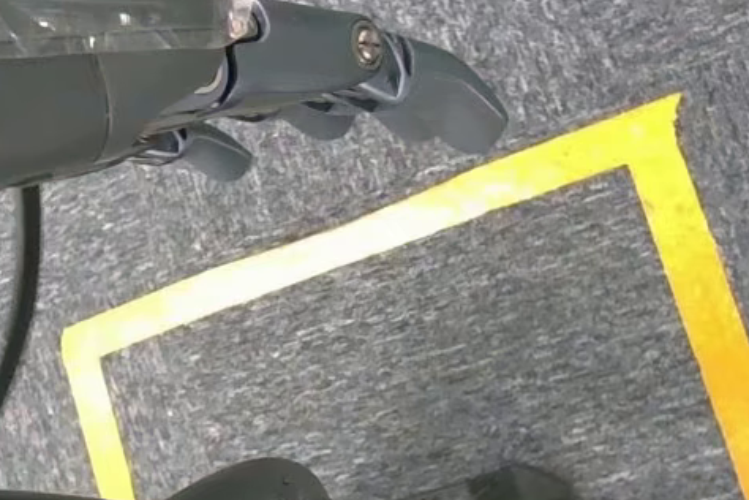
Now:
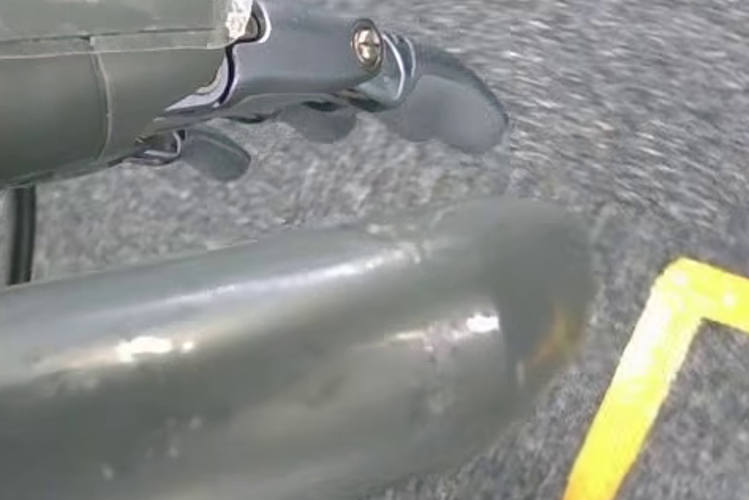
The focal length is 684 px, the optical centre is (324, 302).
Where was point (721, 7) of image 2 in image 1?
out of view
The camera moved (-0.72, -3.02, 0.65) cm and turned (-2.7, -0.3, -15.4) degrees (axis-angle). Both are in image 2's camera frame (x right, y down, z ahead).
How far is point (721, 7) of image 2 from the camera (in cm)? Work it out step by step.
Same point in image 1: out of view, so can't triangulate
Depth by eye ~ 31.3 cm
